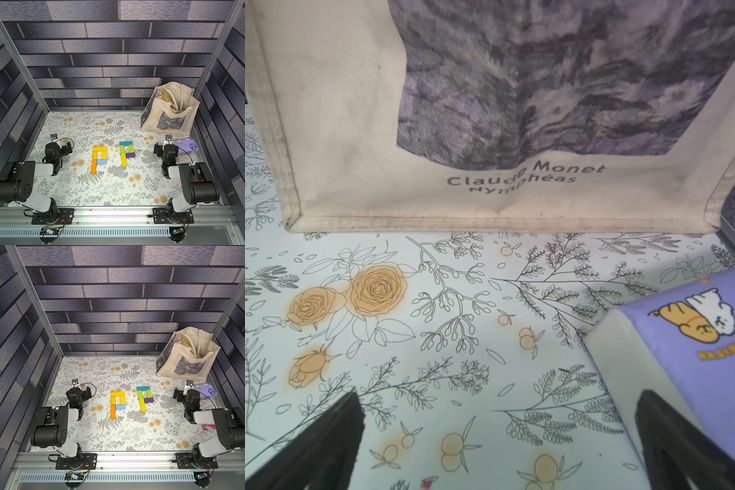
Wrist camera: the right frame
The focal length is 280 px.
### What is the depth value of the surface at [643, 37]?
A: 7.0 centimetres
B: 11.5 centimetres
B

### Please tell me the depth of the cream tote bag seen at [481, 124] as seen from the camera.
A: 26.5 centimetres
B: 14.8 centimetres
B

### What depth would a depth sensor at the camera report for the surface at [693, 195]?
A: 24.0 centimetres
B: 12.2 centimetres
A

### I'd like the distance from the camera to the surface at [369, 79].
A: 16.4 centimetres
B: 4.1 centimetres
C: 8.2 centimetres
A

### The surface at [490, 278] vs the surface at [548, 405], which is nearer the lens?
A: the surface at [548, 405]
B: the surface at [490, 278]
A

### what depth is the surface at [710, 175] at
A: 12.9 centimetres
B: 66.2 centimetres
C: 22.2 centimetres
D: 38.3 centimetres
C

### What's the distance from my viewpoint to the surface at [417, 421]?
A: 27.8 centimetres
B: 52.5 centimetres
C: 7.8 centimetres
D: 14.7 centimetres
D

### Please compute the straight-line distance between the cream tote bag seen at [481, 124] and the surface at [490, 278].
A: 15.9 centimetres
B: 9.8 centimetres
B

